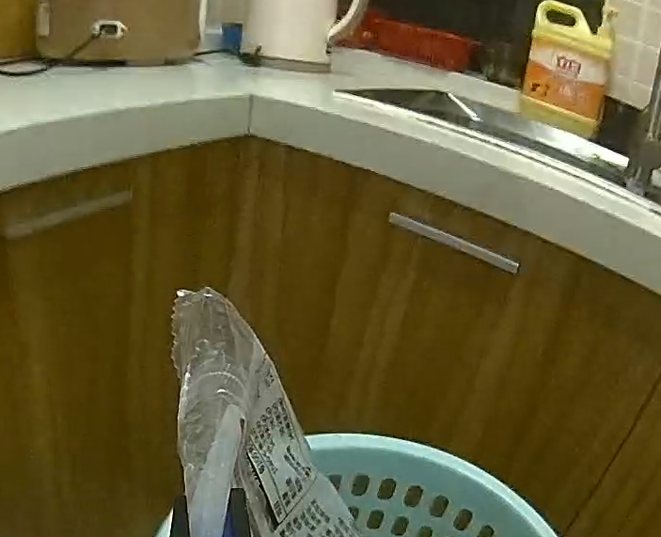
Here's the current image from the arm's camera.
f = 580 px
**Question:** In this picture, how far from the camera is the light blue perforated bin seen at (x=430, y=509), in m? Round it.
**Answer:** 0.39 meters, roughly.

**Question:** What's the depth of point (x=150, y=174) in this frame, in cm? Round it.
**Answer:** 56 centimeters.

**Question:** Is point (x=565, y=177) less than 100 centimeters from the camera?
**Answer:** yes

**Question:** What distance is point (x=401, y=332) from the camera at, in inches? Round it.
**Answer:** Around 25 inches.

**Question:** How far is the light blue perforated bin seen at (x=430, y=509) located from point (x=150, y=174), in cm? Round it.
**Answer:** Around 41 centimeters, point to point.

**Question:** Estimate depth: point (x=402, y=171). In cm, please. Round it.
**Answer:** Roughly 58 centimeters.

